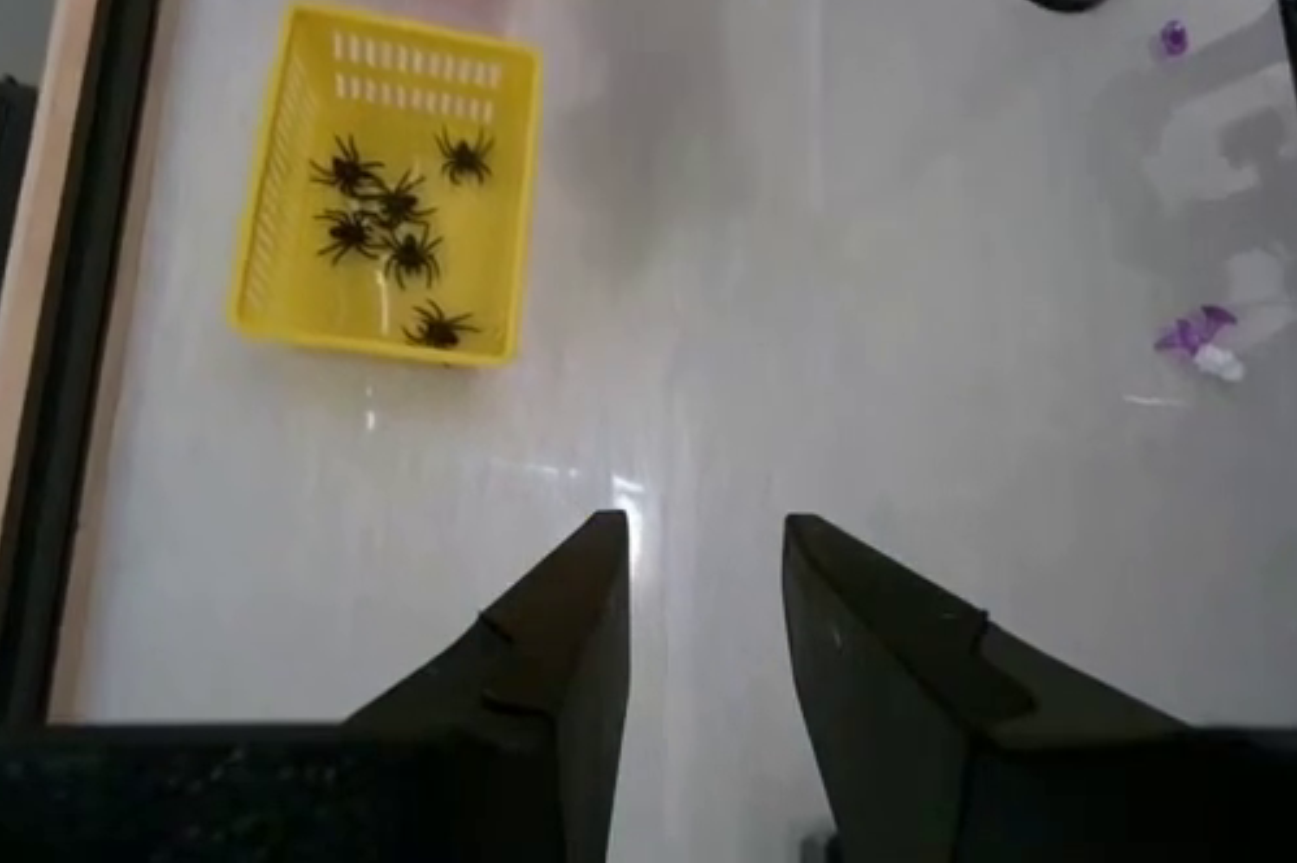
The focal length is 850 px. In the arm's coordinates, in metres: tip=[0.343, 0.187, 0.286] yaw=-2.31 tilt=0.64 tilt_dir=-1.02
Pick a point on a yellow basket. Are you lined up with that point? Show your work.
Yellow basket: pixel (391, 180)
Where the gripper would land if lowered vertically: (530, 604)
Gap right in the picture ≈ -0.074 m
Gap up in the picture ≈ 0.197 m
Picture right, in the arm's axes = (cos(yaw), sin(yaw)) = (cos(-2.31), sin(-2.31)) = (-0.674, -0.739)
Picture up, in the arm's axes = (-sin(yaw), cos(yaw)) = (0.739, -0.674)
Move = gap right * picture right + gap up * picture up = -0.074 * (-0.674, -0.739) + 0.197 * (0.739, -0.674) = (0.195, -0.078) m
Goal = tip + move = (0.343, 0.187) + (0.195, -0.078) = (0.538, 0.109) m
Distance to move = sqrt(0.195^2 + (-0.078)^2) = 0.210 m
Lined up (within 0.02 m)? 0.210 >= 0.02, so no
